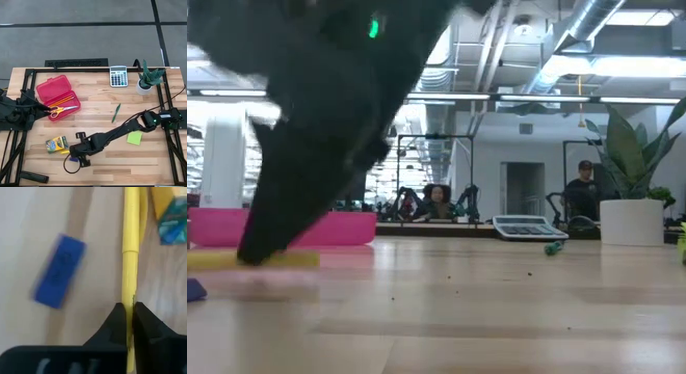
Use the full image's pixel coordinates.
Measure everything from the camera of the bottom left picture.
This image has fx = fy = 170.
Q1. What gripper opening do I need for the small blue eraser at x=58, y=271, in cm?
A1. 1.8 centimeters

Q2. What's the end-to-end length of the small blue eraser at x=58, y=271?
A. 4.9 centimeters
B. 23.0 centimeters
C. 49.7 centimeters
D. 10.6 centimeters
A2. A

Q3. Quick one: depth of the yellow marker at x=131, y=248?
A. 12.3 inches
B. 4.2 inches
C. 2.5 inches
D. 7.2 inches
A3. B

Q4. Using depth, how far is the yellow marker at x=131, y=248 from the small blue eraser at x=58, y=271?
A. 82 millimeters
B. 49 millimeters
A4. B

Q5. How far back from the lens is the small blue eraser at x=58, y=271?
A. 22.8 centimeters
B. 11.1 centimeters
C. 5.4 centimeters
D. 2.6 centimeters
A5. B

